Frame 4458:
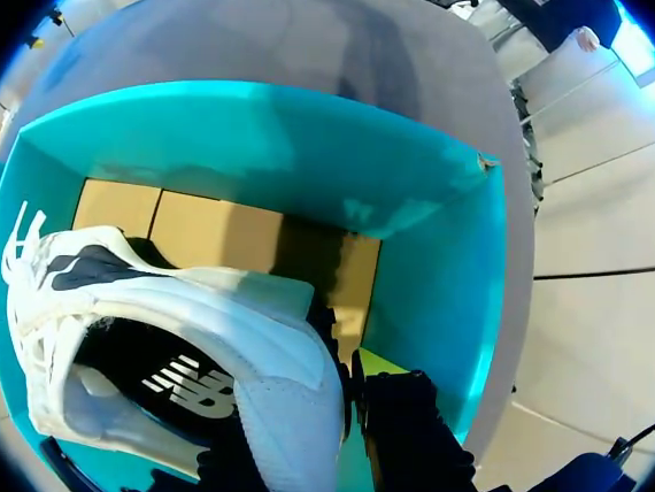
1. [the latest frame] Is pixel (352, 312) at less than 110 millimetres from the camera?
no
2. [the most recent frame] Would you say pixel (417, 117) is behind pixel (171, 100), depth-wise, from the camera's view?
yes
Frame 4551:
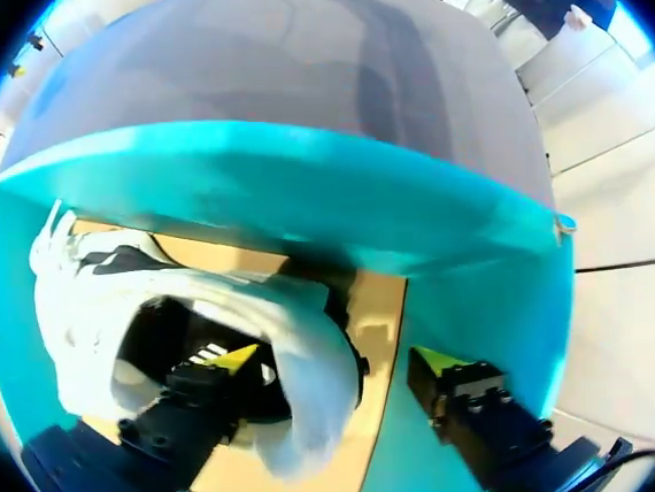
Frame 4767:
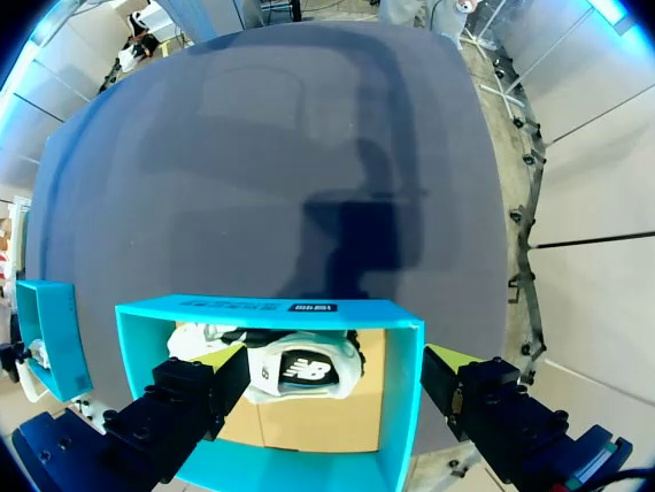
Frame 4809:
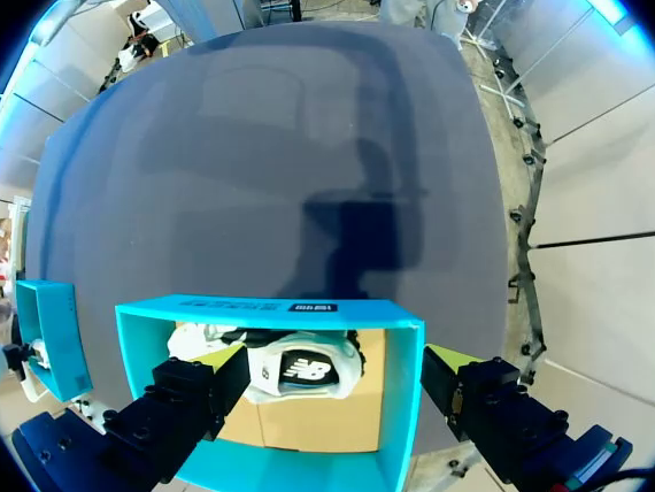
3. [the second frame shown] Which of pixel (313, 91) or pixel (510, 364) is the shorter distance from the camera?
pixel (510, 364)
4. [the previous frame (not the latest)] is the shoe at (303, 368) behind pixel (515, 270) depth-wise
no
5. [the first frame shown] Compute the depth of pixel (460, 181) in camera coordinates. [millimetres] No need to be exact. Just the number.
91
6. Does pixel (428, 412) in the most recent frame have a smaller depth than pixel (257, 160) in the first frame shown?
no
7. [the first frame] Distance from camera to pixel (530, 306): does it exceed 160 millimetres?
yes
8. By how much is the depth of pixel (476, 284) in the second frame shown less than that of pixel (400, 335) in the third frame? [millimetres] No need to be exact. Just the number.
176
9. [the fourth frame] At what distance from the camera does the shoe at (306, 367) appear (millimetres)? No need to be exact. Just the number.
285
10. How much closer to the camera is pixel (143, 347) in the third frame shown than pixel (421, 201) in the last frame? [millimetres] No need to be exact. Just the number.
110
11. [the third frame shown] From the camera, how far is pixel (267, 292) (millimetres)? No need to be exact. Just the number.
357
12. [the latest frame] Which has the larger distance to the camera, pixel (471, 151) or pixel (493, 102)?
pixel (493, 102)
